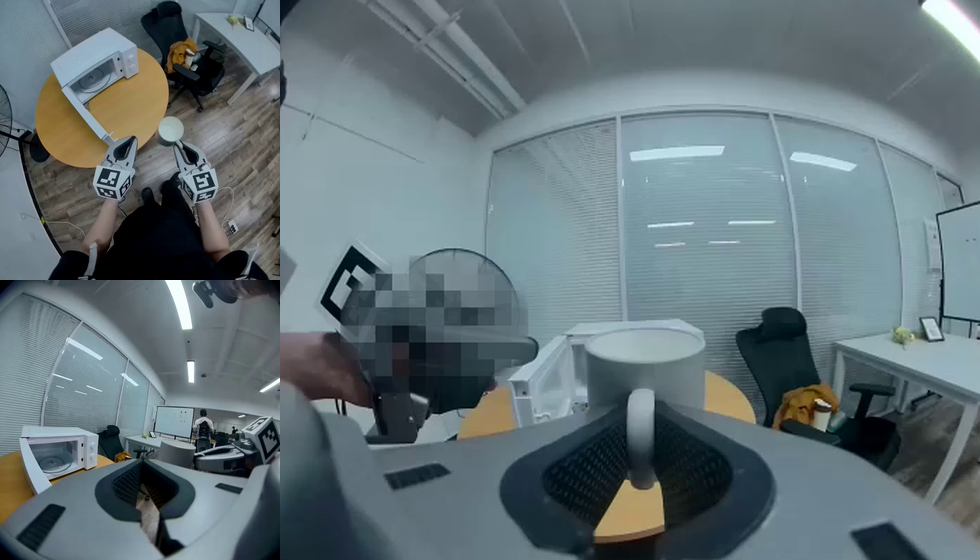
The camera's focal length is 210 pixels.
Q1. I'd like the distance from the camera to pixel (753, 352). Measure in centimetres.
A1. 94 cm

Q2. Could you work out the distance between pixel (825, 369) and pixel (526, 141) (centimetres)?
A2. 275 cm

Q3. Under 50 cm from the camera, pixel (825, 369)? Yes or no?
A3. no

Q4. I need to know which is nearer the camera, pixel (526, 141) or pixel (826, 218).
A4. pixel (826, 218)

